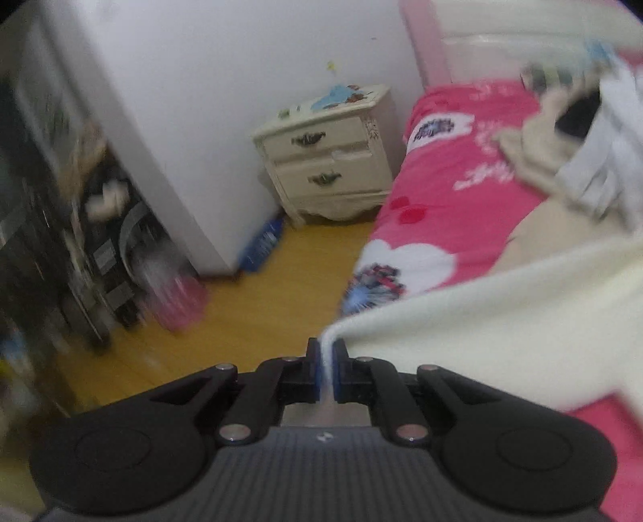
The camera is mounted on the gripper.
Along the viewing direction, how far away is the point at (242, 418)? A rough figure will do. 6 centimeters.
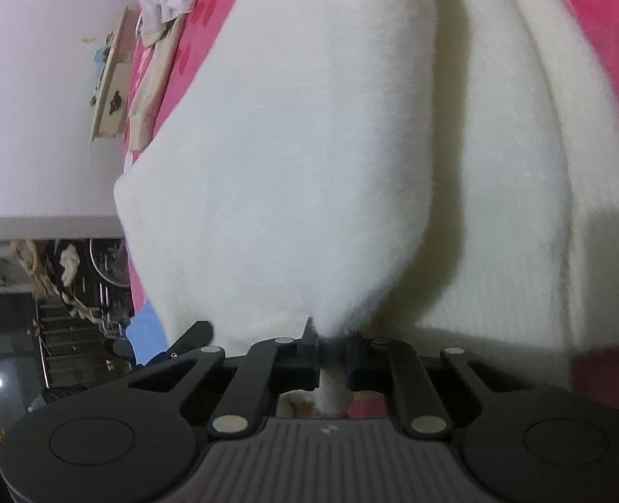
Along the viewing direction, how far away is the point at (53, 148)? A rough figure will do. 127 centimeters.
